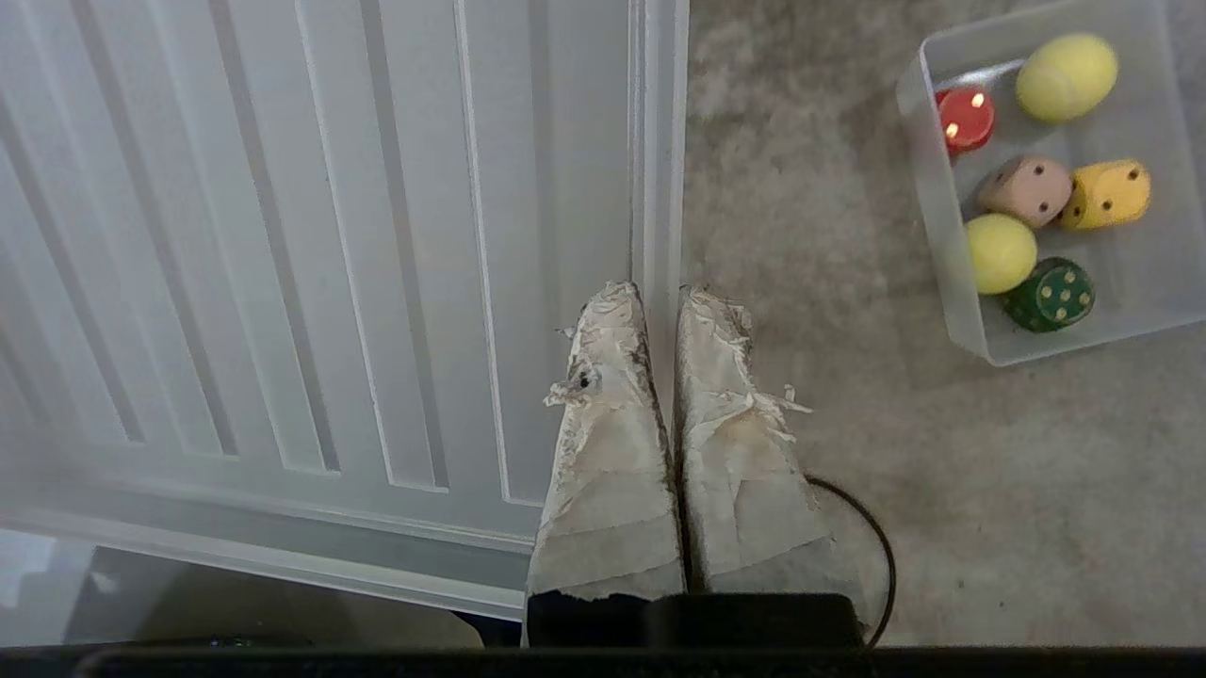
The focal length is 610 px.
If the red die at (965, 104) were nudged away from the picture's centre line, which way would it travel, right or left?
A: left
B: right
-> B
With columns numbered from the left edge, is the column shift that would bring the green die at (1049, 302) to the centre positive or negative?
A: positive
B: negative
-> B
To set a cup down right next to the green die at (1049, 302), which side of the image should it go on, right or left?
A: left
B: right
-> B
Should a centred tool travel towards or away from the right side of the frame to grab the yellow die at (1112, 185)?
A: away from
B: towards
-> B
